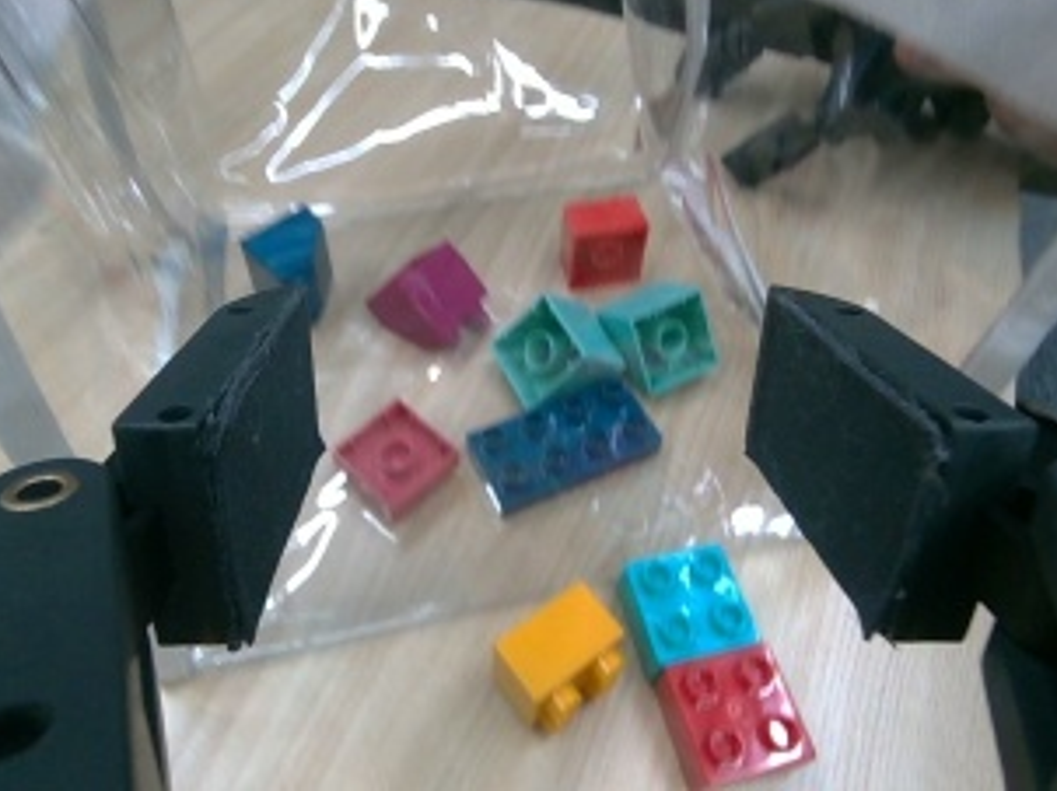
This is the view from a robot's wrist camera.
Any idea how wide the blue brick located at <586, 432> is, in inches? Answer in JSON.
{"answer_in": 1.3}
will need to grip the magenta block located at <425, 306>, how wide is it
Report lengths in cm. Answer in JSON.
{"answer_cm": 3.8}
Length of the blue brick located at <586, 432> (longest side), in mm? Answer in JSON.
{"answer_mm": 61}
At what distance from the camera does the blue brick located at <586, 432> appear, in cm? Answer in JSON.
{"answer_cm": 26.9}
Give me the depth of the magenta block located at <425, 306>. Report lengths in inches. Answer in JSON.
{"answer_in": 11.5}
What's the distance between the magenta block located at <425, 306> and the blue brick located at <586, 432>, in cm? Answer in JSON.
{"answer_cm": 7.8}
